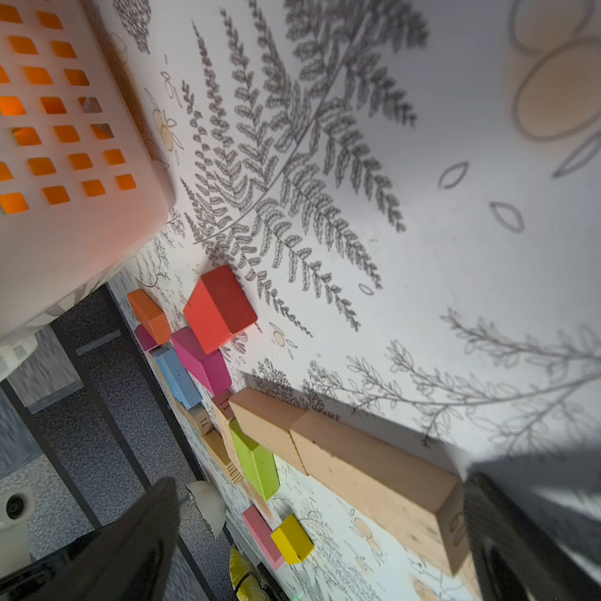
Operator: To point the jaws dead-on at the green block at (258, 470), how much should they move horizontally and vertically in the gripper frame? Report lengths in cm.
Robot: left 4.3 cm and down 11.7 cm
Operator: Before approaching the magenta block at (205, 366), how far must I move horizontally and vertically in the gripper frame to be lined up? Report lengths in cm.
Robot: left 7.9 cm and down 5.1 cm
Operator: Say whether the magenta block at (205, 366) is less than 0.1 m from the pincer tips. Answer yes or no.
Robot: no
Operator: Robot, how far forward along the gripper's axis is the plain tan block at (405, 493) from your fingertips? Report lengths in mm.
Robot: 6 mm
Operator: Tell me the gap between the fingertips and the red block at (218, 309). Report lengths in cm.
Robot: 9.0 cm
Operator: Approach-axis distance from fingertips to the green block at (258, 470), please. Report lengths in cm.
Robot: 10.1 cm
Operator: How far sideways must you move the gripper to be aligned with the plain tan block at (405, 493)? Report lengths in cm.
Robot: right 2.6 cm
